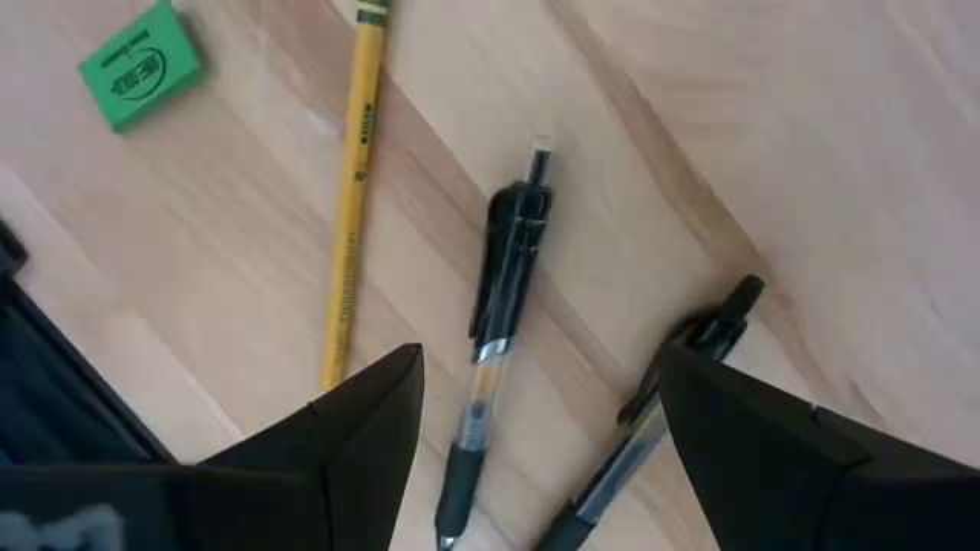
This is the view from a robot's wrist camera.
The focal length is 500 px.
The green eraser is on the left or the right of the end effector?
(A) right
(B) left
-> B
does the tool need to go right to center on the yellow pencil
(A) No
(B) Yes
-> A
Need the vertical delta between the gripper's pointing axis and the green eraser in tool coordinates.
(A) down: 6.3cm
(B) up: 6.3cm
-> B
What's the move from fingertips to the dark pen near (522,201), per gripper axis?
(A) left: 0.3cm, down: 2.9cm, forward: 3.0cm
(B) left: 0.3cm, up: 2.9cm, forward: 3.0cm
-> B
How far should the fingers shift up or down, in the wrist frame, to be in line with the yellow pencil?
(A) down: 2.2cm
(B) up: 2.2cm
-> B
